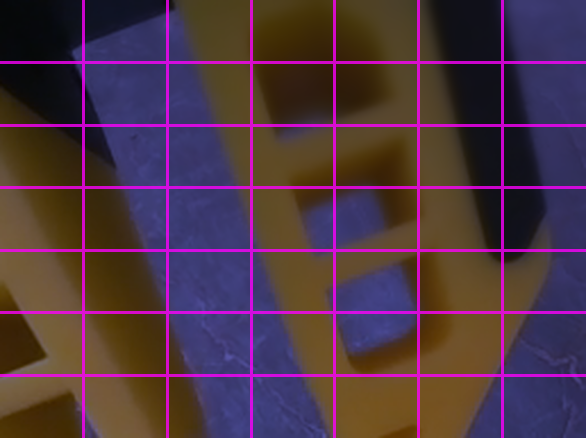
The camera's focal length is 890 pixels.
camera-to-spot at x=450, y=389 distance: 8.5 centimeters
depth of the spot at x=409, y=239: 8.2 centimeters
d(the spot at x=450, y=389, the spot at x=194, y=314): 26.3 centimeters
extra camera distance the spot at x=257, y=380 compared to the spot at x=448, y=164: 23.7 centimeters
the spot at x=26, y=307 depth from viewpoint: 7.9 centimeters
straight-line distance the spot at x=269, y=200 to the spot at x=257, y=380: 24.6 centimeters
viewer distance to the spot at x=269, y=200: 7.9 centimeters
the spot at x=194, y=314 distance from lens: 34.2 centimeters
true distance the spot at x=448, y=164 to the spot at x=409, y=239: 0.8 centimeters
